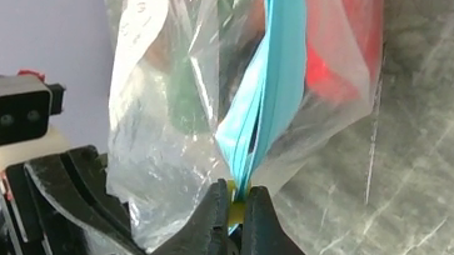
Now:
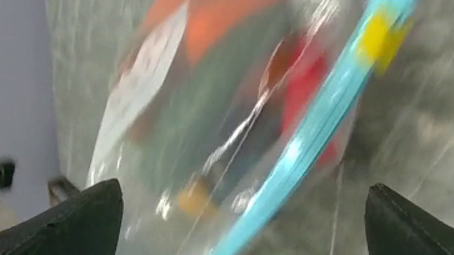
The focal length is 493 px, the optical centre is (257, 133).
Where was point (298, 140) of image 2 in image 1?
moved
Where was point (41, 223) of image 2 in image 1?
on the gripper
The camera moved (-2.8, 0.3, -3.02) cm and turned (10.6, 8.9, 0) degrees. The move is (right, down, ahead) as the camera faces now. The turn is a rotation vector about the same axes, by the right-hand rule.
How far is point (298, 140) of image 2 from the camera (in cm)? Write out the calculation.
In image 1: it moved, so can't triangulate
Estimated depth ≈ 16.0 cm
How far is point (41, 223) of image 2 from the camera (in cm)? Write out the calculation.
In image 1: it moves with the camera, so can't triangulate
Estimated depth ≈ 10.8 cm
